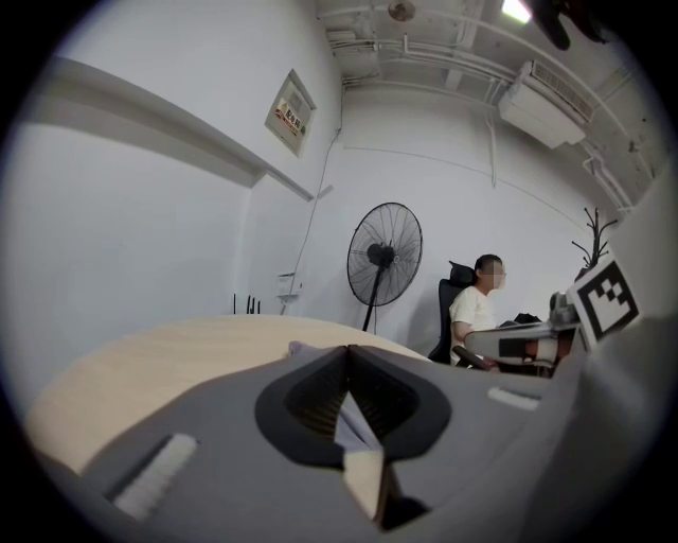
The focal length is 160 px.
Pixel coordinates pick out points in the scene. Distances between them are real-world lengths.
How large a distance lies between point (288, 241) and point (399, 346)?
3.897 feet

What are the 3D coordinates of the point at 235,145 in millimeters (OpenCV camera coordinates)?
(-552, -637, 607)

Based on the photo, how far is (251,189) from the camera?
36.49 inches

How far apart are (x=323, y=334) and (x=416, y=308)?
4.058ft

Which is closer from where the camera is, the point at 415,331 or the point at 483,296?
the point at 483,296

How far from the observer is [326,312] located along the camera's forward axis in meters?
1.66

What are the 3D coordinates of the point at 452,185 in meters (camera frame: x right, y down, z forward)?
(1.075, -0.815, 1.258)

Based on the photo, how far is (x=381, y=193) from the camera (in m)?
1.43

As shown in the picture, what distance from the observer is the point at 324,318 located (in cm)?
167.1

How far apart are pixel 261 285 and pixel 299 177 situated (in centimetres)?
91.6

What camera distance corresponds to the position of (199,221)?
65.4 centimetres

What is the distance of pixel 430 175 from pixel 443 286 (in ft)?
3.63

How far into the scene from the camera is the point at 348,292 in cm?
159.3

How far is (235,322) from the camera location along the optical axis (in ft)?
1.45

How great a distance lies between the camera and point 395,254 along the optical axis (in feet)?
3.86

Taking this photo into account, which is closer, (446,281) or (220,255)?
(220,255)

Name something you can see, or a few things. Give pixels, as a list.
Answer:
- pants (301,348)

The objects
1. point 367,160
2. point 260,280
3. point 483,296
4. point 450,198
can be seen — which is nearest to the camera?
point 483,296
